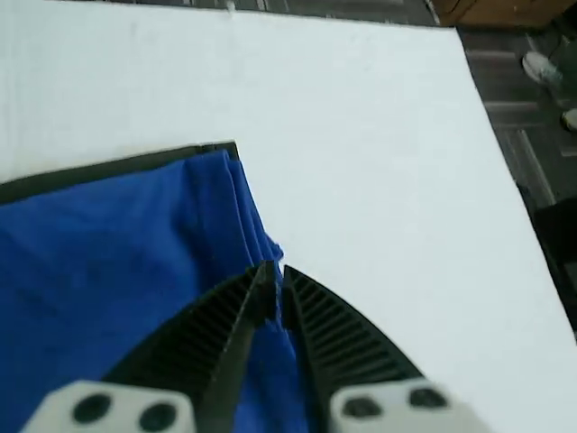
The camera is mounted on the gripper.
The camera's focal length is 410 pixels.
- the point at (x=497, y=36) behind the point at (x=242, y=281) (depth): 1.481 m
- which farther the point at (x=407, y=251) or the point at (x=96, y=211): the point at (x=407, y=251)
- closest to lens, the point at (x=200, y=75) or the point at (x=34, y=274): the point at (x=34, y=274)
